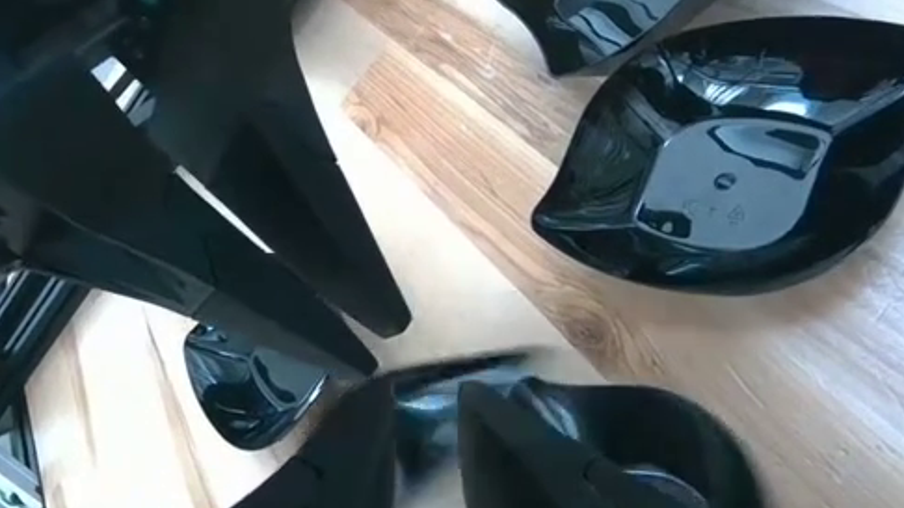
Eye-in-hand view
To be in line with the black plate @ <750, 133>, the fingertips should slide 3.7 inches to the right.
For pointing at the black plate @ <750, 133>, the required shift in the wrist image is up.
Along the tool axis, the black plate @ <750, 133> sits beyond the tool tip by 3.0 inches.
